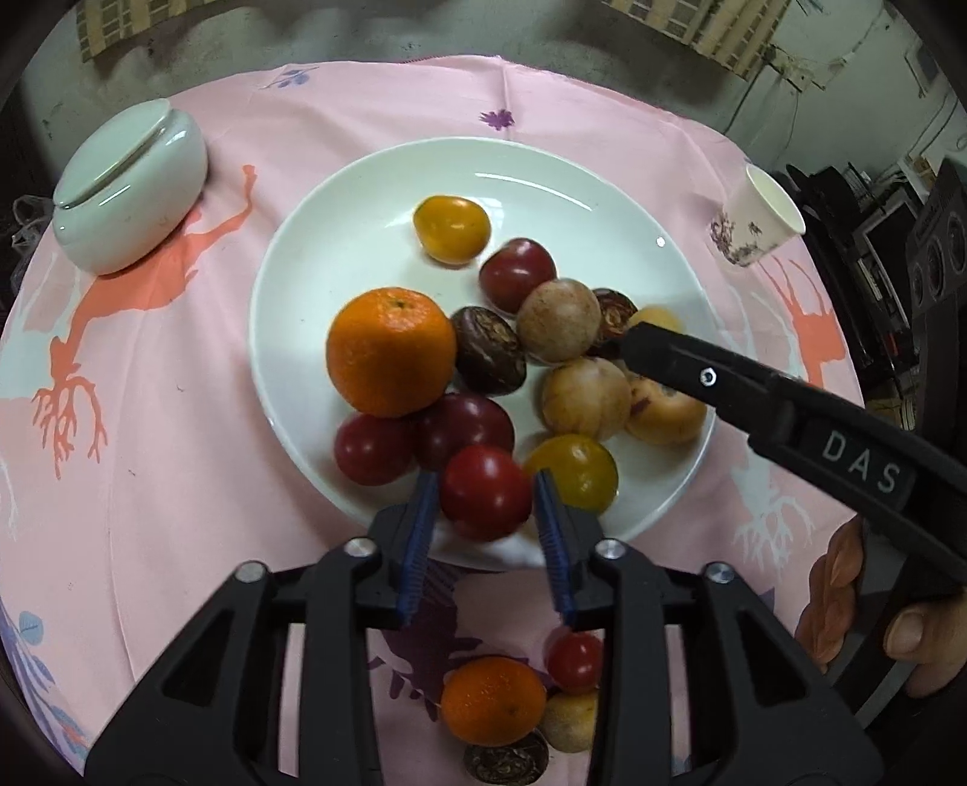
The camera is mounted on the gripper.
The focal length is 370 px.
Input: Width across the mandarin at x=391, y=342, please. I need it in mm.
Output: The mandarin at x=391, y=342: about 45 millimetres.
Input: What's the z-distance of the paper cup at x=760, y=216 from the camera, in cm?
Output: Around 21 centimetres.
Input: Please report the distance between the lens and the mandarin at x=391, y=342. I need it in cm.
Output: Somewhere near 11 centimetres.
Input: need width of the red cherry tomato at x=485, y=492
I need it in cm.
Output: Looks like 3 centimetres.
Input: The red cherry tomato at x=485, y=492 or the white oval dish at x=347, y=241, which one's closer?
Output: The red cherry tomato is closer to the camera.
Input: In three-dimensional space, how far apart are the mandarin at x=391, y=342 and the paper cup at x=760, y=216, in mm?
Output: Best guess: 289 millimetres.
